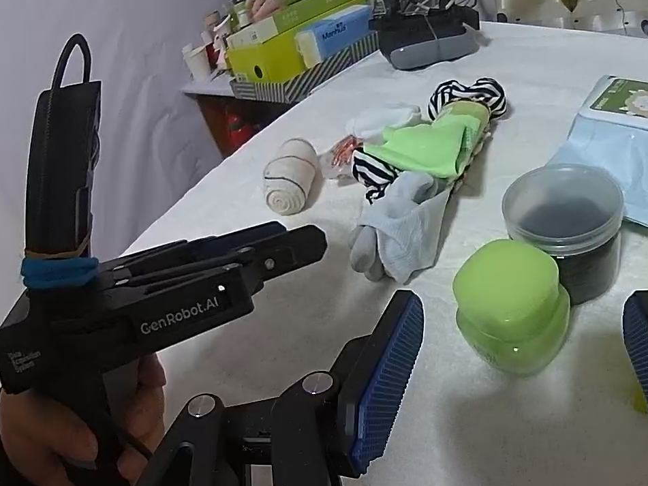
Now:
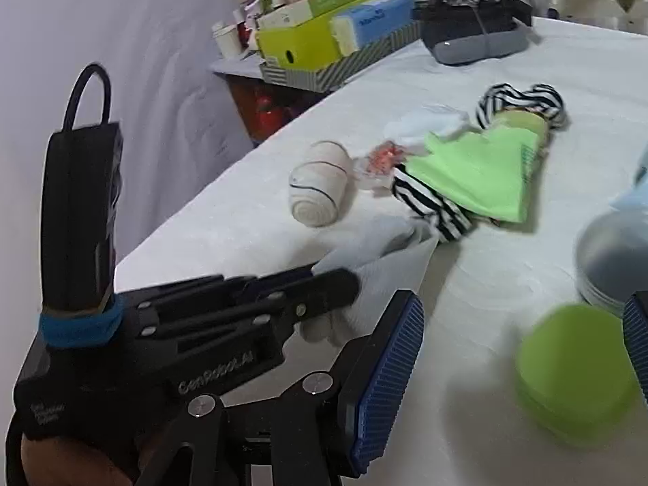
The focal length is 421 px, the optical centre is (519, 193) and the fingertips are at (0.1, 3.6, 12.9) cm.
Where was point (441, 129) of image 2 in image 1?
[395, 122]
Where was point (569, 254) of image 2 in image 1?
[500, 207]
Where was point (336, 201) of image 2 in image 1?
[305, 190]
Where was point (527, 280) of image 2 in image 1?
[471, 241]
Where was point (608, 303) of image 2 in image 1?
[531, 238]
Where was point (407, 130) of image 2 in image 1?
[365, 124]
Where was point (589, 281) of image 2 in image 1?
[513, 224]
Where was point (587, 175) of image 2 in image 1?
[527, 154]
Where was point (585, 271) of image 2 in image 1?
[513, 217]
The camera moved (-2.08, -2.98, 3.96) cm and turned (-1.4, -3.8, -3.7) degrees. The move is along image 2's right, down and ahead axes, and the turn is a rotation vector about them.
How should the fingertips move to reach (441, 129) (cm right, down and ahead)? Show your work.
Match in image 1: (395, 122)
Lens distortion: too large to triangulate
Depth ≈ 34.9 cm
Right of the camera ≈ -6.6 cm
Down from the camera ≈ -5.4 cm
From the fingertips = (right, down, depth) − fingertips = (-6.6, -5.4, 34.9) − (0.1, 3.6, 12.9) = (-6.7, -9.0, 22.0) cm
Would closing now pinch that exact spot? no
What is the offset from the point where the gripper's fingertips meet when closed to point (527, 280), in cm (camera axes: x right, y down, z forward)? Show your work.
Match in image 1: (471, 241)
Lens distortion: small
With the camera's turn undone = (471, 241) rotated by (1.4, 3.8, 3.7) degrees = (497, 228)
Disparity in y = 228 − 280 = -52 px
Pixels from centre = 228 − 193 = 35 px
Depth = (focal length × move down − pixels from centre × move ahead) ÷ disparity = (421 × (-2.98) − 35 × 3.96) ÷ (-52) = (-1254.58 − 138.6) ÷ (-52) = -1393.18 ÷ (-52) = 26.8 cm
Right of the camera = (x − centre x) × depth ÷ focal length = (527 − 519) × 26.8 ÷ 421 = 0.5 cm
Down from the camera = (y − centre y) × depth ÷ focal length = (280 − 193) × 26.8 ÷ 421 = 5.5 cm
From the fingertips = (right, down, depth) − fingertips = (0.5, 5.5, 26.8) − (0.1, 3.6, 12.9) = (0.4, 1.9, 13.9) cm
Would closing now pinch that exact spot? no
